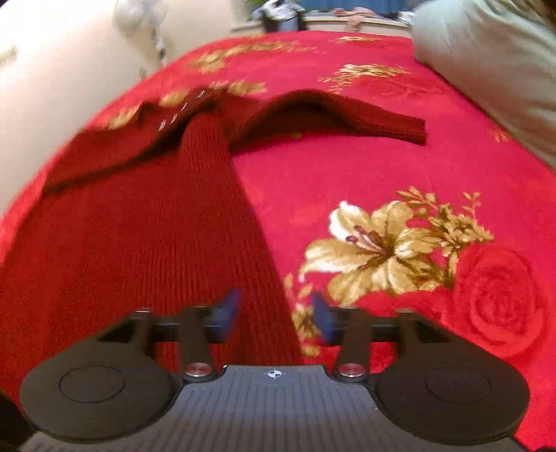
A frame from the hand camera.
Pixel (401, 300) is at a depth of 8 inches.
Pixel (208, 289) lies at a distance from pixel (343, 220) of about 6 inches.
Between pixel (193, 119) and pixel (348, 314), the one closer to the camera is pixel (348, 314).
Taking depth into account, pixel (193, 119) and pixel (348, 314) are 15 inches apart.
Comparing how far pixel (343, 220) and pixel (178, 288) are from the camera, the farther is pixel (343, 220).
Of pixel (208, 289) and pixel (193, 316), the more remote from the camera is pixel (208, 289).
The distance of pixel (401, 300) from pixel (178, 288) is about 7 inches.
